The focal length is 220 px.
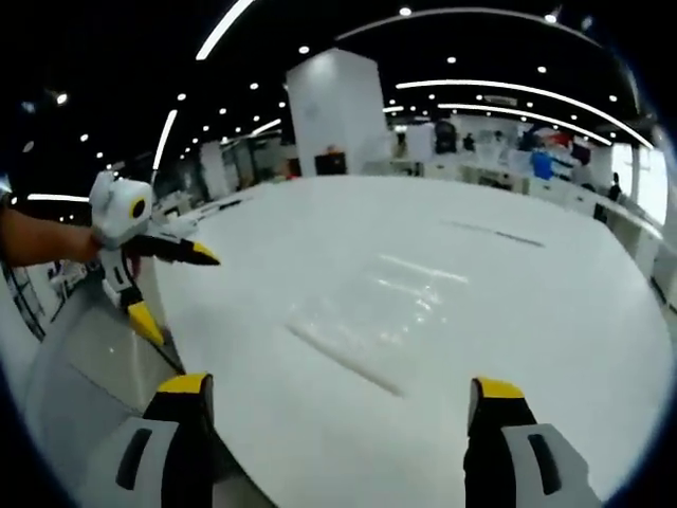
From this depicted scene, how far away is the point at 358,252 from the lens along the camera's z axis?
406 millimetres

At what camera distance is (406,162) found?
2447mm

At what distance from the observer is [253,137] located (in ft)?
13.934

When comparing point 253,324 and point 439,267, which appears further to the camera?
point 439,267

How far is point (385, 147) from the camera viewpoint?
2396 mm

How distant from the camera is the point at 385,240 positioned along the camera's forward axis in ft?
1.429

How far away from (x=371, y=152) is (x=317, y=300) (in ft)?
9.458

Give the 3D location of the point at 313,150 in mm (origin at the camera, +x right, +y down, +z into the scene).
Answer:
(-354, -1608, 2704)

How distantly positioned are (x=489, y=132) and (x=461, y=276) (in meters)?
5.490

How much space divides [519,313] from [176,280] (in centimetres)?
63.3

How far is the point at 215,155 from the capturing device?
3984 millimetres

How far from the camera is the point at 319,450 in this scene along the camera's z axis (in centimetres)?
13.3

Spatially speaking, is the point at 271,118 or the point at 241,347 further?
the point at 271,118

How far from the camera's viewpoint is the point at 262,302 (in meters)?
0.311

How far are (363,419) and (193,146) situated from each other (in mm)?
5542

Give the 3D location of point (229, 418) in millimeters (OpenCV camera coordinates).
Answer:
(-104, 140, 157)

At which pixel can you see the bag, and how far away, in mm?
[370, 307], 277 mm

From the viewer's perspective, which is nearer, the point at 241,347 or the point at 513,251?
the point at 241,347
